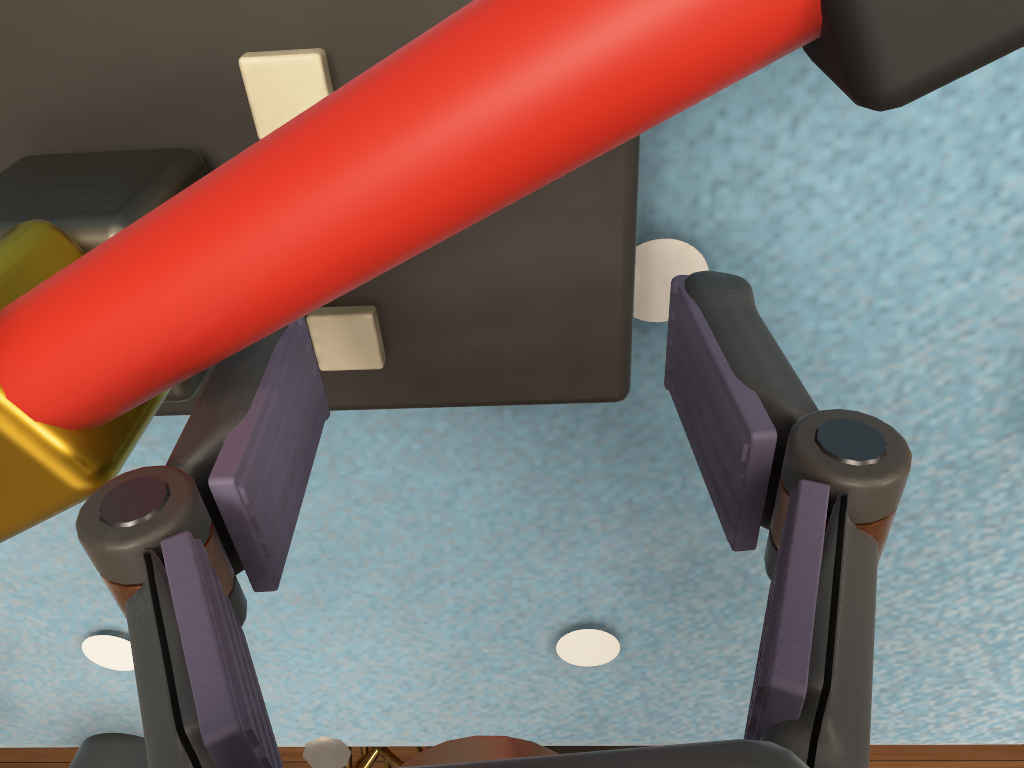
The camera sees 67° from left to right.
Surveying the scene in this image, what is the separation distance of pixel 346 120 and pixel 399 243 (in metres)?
0.015

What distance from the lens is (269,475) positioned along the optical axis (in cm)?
11.4

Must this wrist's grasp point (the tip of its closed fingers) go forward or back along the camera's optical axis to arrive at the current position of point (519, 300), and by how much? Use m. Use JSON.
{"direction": "forward", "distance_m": 0.044}

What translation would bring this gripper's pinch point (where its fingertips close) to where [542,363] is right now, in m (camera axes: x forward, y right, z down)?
(0.055, 0.011, -0.004)

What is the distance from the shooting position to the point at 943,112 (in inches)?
7.23

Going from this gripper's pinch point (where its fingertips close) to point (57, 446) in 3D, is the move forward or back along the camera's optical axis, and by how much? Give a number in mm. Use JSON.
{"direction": "back", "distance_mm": 24}

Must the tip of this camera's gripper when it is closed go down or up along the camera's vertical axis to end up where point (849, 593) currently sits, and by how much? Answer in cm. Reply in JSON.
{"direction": "down", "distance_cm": 2.5}

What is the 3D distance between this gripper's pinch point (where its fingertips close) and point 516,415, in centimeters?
10.9

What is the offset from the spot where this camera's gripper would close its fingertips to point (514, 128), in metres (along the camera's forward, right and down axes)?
(-0.054, 0.004, -0.026)

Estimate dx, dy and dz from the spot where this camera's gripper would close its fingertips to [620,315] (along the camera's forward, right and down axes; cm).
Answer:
(4.6, 2.9, -1.5)

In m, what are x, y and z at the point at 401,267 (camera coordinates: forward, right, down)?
(0.176, -0.025, -0.027)

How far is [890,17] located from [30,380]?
0.113 meters

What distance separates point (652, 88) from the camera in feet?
0.265

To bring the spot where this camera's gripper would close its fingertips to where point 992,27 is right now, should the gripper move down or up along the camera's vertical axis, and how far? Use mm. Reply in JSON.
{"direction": "up", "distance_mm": 33}

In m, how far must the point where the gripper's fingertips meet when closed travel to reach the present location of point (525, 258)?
0.047

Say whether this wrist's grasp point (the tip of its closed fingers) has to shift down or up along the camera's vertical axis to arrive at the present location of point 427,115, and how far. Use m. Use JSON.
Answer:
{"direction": "up", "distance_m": 0.028}

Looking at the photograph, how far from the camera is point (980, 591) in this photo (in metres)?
0.291

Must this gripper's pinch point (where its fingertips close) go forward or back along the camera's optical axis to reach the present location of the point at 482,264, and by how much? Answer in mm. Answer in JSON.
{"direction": "forward", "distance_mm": 39}

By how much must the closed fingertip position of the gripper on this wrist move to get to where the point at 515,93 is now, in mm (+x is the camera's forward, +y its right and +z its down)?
(-56, 4, -29)
